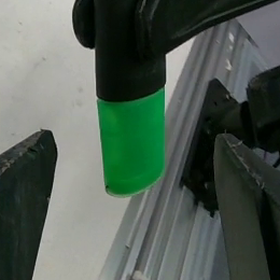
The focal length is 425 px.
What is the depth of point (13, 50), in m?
0.39
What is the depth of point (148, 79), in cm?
12.0
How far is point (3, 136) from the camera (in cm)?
35.0
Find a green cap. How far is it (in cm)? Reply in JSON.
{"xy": [131, 145], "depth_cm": 12.5}
